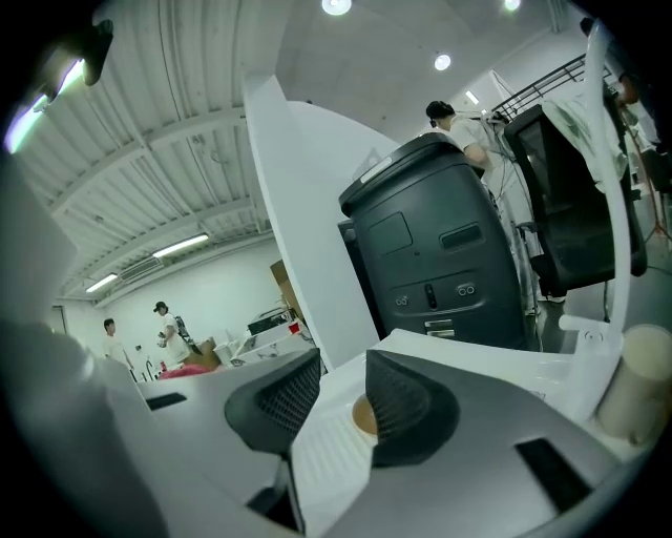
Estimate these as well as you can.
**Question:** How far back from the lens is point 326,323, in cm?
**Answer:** ~59.7 centimeters

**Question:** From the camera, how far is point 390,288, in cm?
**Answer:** ~62.9 centimeters

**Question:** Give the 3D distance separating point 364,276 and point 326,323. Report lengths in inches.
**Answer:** ~12.8 inches

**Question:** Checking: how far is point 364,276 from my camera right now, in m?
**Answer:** ~0.805 meters

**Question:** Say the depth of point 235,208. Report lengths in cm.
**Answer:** ~257.2 centimeters

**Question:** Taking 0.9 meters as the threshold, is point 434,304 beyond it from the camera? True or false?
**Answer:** False

